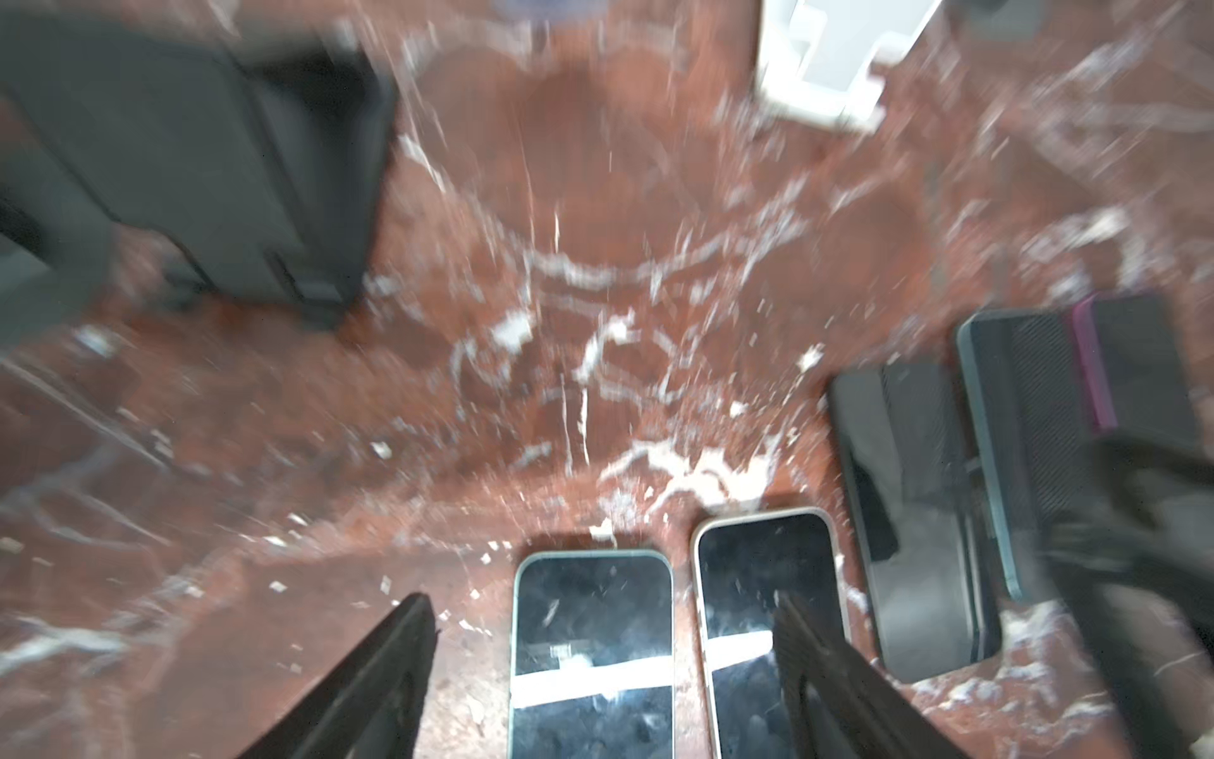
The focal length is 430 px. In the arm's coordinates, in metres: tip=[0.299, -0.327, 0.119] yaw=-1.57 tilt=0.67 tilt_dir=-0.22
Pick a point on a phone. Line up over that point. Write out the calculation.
Phone: pixel (592, 644)
Where the gripper would land: (561, 539)
Error right in the picture ~ 0.013 m
Error up in the picture ~ -0.042 m
Picture right, in the arm's axes = (cos(yaw), sin(yaw)) = (cos(-1.57), sin(-1.57)) = (0.001, -1.000)
Picture up, in the arm's axes = (-sin(yaw), cos(yaw)) = (1.000, 0.001)
Move = error right * picture right + error up * picture up = 0.013 * (0.001, -1.000) + (-0.042) * (1.000, 0.001) = (-0.042, -0.013) m
Goal = tip + move = (0.299, -0.327) + (-0.042, -0.013) = (0.257, -0.340) m
Distance to move = sqrt((-0.042)**2 + (-0.013)**2) = 0.044 m
Lined up before the move (within 0.02 m)? 0.044 >= 0.02, so no
